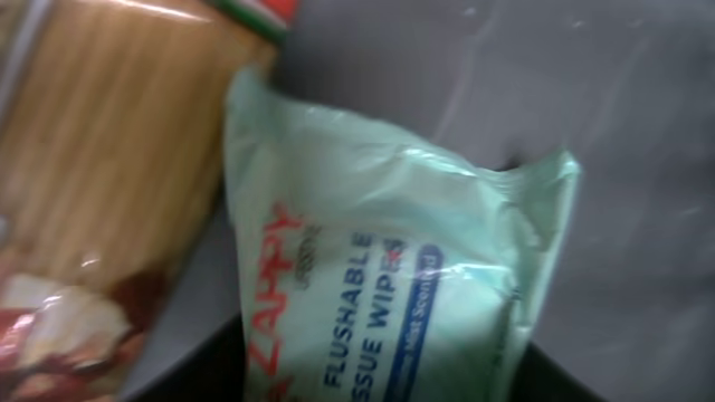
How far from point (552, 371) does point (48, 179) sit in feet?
0.327

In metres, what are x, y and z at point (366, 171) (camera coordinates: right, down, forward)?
(0.002, -0.006, 0.077)

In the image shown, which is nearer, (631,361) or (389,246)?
(389,246)

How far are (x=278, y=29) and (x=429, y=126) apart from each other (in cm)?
4.4

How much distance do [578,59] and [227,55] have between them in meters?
0.085

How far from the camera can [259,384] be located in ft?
0.206

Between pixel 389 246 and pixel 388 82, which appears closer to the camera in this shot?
pixel 389 246

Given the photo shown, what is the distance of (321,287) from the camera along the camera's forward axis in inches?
2.38

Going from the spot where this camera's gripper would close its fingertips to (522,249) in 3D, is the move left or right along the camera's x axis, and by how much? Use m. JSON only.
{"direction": "right", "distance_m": 0.039}

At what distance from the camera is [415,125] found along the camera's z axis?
94 millimetres

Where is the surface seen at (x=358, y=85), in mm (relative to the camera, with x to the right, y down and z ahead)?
(0, -30, 93)

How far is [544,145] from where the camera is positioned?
93 millimetres

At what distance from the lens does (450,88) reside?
92mm

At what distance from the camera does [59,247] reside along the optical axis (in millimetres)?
74

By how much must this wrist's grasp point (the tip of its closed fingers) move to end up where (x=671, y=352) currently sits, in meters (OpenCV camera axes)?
(0.084, 0.006, 0.001)

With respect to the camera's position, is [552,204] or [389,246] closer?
[389,246]

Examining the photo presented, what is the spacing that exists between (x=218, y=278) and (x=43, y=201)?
39 mm

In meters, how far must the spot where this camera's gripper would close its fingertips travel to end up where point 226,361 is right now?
0.038

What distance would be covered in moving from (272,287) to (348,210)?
0.020 meters

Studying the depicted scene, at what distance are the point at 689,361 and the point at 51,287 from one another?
15.4cm

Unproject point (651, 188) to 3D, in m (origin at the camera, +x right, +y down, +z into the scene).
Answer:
(0.074, -0.003, 0.091)

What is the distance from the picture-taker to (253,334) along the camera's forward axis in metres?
0.063

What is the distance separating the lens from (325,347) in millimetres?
60

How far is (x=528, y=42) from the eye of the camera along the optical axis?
0.296 feet
